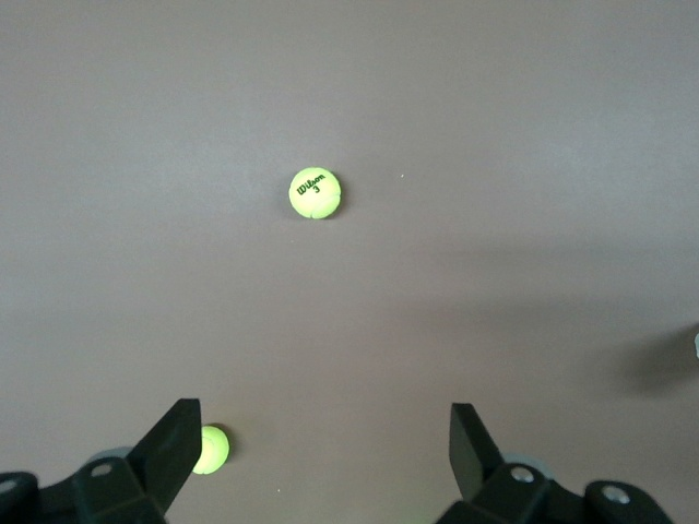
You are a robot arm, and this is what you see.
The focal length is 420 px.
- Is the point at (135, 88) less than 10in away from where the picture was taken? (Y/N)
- N.
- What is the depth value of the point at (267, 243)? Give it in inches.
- Roughly 24.4in.
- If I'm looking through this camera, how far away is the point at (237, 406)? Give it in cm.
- Roughly 66.0cm.
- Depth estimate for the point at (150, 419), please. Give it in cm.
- Roughly 67.0cm.
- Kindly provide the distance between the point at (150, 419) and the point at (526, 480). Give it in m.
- Roughly 0.700m.
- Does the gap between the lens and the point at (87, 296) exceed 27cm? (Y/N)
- Y.
